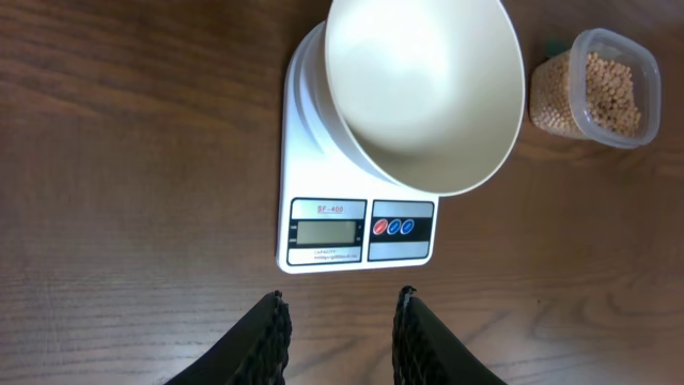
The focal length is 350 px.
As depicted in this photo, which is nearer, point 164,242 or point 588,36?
point 164,242

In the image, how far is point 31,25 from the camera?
0.220 metres

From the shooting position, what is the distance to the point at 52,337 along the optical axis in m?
0.224

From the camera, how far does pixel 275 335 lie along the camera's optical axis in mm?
85

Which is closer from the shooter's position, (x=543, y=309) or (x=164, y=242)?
(x=164, y=242)

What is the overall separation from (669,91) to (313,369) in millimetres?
711

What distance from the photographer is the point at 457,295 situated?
0.373 metres

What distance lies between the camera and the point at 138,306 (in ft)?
0.803

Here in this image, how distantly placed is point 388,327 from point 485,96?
22.9 cm

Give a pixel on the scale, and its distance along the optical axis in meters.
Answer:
(358, 229), 0.301 meters

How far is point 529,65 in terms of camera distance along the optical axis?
0.424 metres

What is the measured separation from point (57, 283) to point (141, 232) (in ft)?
0.189

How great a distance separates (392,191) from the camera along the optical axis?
12.24 inches

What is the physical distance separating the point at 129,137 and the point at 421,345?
0.817 feet

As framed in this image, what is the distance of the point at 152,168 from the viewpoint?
0.816 ft

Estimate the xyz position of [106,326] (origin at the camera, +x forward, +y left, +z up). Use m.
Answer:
(0.236, 0.164, -0.092)

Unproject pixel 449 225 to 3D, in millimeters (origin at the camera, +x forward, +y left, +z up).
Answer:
(368, -111, -34)

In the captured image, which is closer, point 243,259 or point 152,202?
point 152,202
